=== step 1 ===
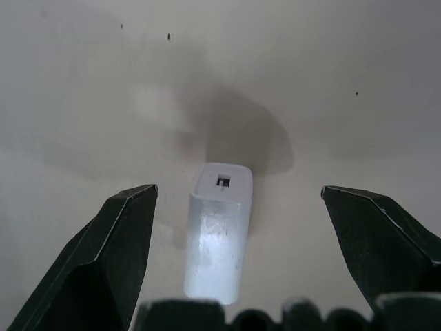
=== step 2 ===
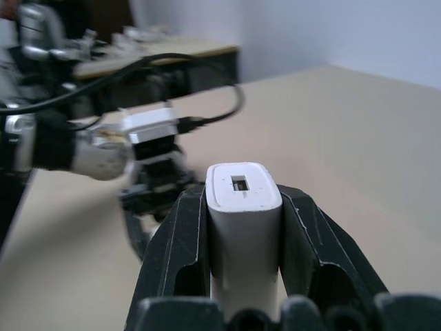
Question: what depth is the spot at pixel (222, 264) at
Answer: 8.0 centimetres.

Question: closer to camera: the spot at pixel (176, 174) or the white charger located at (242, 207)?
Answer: Closer: the white charger located at (242, 207)

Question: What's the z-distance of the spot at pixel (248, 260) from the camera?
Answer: About 7.9 centimetres from the camera.

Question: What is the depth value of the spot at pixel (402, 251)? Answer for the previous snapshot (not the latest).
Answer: About 6.5 centimetres.

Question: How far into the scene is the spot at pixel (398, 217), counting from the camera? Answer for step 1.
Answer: Around 7.0 centimetres.

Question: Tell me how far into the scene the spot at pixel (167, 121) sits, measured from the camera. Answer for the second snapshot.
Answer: I'd estimate 25.0 centimetres.

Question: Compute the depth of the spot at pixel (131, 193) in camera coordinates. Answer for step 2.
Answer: The camera is 26.4 centimetres from the spot at pixel (131, 193).

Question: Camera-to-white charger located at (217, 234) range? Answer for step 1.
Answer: 10.6 centimetres.

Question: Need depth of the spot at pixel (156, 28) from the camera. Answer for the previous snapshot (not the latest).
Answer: Approximately 10.6 centimetres.

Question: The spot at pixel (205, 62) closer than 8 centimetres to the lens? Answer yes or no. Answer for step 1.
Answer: no

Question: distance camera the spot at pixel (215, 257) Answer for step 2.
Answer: The camera is 8.0 centimetres from the spot at pixel (215, 257).

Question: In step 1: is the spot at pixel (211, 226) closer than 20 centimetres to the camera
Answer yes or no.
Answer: yes

